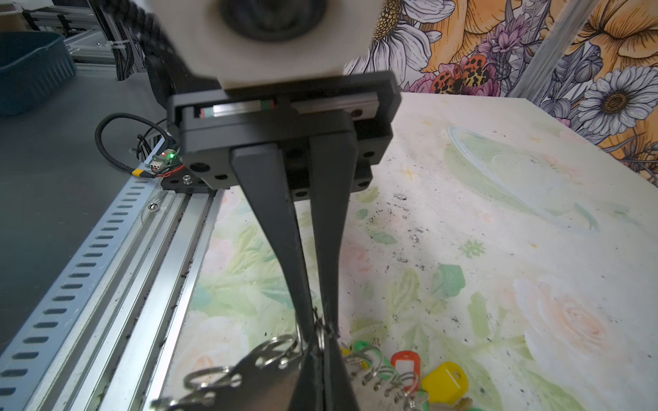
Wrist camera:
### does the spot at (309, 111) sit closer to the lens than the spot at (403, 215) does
Yes

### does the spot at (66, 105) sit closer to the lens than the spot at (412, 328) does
No

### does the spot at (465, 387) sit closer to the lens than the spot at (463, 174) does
Yes

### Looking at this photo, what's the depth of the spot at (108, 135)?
The spot at (108, 135) sits 0.374 m from the camera.

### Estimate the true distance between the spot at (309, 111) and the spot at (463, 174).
The distance separating the spot at (309, 111) and the spot at (463, 174) is roughly 0.361 m.

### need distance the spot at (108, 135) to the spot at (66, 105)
A string stretched from the spot at (108, 135) to the spot at (66, 105) would measure 0.147 m.

